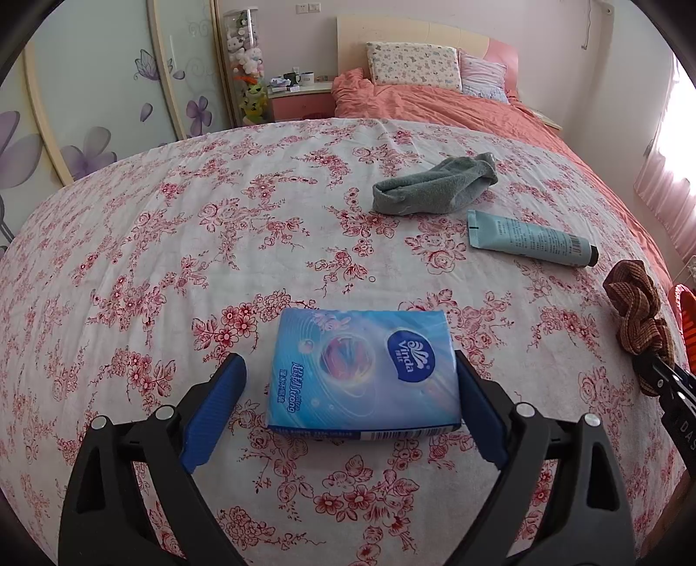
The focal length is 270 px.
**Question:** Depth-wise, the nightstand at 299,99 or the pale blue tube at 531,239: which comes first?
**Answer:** The nearer one is the pale blue tube.

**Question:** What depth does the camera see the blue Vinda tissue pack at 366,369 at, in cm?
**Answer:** I'd estimate 9 cm.

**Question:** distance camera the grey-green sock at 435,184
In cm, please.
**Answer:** Somewhere near 16 cm.

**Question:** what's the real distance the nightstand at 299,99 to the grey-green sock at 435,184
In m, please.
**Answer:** About 1.76 m apart.

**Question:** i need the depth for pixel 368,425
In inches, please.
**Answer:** Pixel 368,425 sits about 3 in away.

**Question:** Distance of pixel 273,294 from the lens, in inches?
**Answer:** It's about 6 in away.

